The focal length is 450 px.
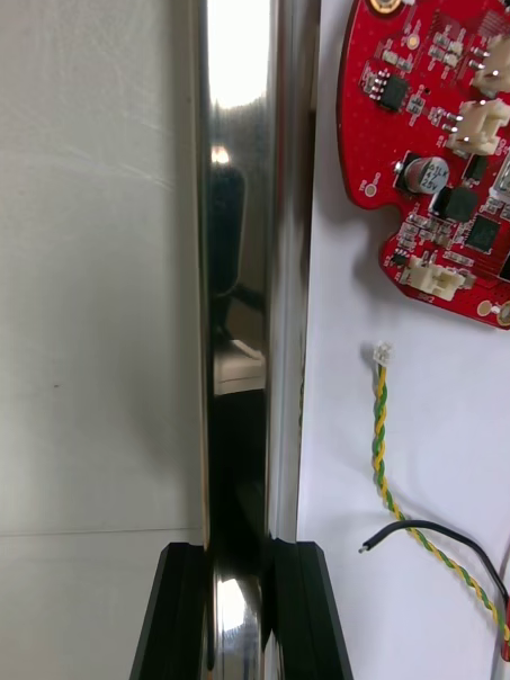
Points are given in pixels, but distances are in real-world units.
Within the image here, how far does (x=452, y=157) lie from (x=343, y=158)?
21 mm

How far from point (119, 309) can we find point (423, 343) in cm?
7.4

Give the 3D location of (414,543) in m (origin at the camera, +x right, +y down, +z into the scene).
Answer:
(0.047, 0.060, 0.132)

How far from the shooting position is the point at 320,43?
0.090 m

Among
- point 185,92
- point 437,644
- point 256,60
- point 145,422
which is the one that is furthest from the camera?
point 437,644

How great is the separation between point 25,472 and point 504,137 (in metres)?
0.130

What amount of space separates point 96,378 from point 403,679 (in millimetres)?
145

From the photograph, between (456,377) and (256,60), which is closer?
(256,60)

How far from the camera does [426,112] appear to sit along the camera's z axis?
0.268ft

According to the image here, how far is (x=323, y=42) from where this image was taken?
9.0 cm

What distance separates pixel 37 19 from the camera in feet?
0.267

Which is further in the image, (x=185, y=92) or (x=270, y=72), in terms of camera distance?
(x=185, y=92)

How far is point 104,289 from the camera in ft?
0.323

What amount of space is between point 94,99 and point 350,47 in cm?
5.0

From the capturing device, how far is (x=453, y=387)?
4.59 inches

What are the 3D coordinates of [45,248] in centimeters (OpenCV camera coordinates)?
(-4.5, -2.0, 9.4)

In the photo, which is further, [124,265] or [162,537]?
[162,537]

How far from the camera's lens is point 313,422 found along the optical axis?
0.115 metres

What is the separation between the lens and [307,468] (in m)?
0.119

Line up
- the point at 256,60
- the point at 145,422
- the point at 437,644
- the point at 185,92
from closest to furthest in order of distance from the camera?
the point at 256,60 < the point at 185,92 < the point at 145,422 < the point at 437,644

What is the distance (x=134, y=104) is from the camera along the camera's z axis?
0.088 meters

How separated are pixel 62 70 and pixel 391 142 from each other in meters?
0.065

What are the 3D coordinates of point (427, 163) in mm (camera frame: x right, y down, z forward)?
(31, -32, 81)
